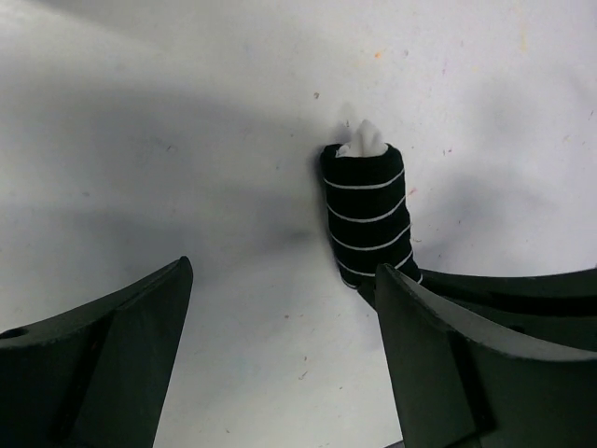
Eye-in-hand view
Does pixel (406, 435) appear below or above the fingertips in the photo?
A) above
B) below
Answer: B)
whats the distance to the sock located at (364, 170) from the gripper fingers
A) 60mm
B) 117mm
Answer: A)
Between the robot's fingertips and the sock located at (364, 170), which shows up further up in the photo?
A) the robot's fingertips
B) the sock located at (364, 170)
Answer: B)
